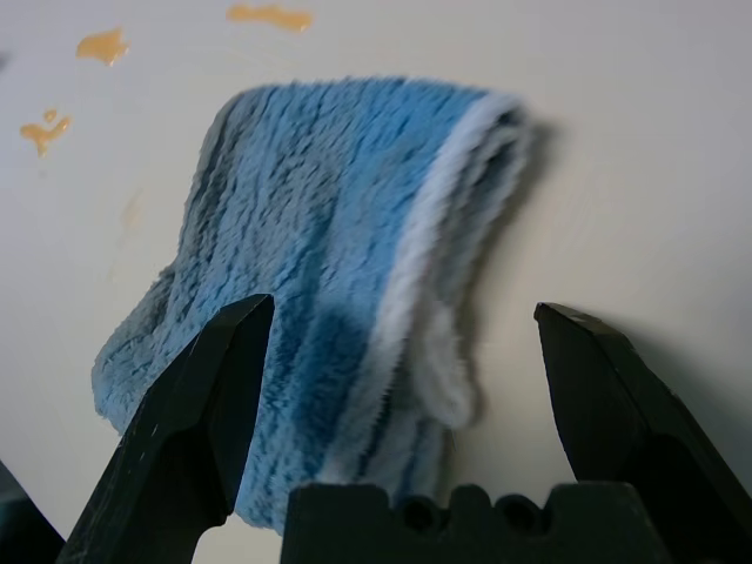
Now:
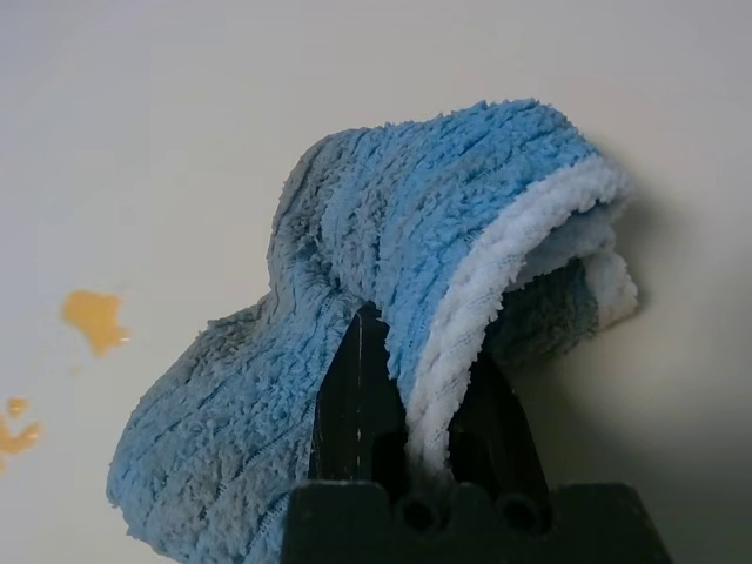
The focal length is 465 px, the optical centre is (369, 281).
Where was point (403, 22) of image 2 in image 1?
out of view
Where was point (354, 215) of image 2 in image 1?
moved
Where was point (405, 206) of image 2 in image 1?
moved
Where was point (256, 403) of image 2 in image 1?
out of view
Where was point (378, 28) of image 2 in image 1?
out of view
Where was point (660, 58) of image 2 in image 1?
out of view
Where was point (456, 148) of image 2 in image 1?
moved
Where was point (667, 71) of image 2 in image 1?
out of view
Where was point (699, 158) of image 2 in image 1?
out of view
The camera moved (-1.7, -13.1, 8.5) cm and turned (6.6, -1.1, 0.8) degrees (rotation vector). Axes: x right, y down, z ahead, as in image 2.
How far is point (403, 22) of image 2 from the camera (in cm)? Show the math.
Match in image 1: out of view, so can't triangulate
Depth by eye: about 18.2 cm
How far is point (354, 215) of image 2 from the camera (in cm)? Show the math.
Match in image 1: it moved, so can't triangulate
Depth by eye: about 12.2 cm
